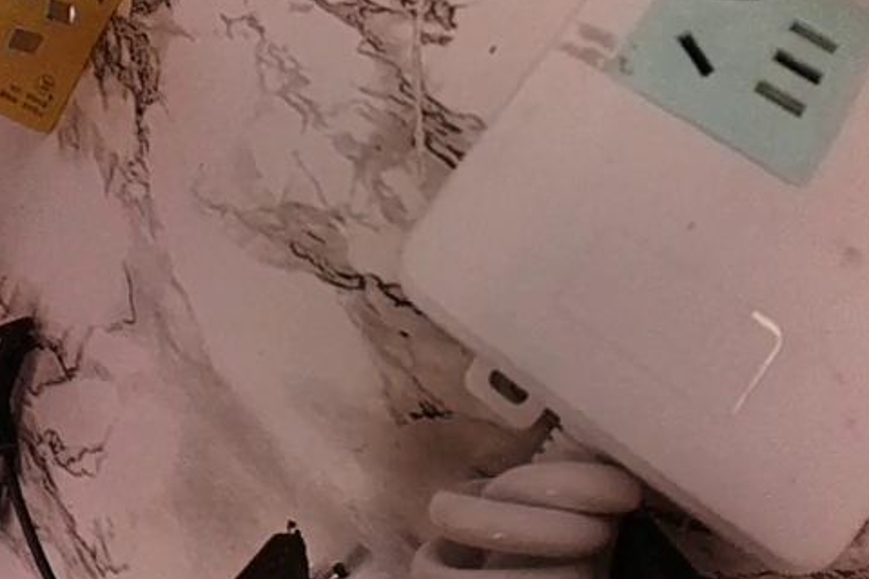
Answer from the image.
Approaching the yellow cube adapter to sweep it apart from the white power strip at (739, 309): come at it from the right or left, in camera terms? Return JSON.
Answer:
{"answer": "right"}
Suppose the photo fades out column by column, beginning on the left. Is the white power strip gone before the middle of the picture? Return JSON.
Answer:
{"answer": "no"}
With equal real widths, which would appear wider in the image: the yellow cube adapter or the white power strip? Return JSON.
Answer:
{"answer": "the white power strip"}
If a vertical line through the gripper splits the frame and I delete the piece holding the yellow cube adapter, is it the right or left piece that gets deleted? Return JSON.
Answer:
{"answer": "left"}
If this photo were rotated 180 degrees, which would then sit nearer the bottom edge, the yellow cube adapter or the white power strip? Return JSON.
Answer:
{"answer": "the yellow cube adapter"}
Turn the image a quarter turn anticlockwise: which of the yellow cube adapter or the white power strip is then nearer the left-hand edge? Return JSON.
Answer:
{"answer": "the yellow cube adapter"}
